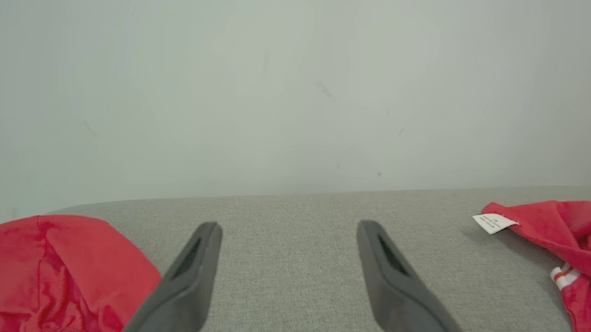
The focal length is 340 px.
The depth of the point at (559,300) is 10 inches.
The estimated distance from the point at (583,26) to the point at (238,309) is 31 inches.
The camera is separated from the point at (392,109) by 26 inches.
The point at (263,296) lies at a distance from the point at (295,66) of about 17 inches.
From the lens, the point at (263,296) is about 10 inches away.
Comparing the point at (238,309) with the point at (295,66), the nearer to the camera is the point at (238,309).
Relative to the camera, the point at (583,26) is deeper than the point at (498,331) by 17 inches.
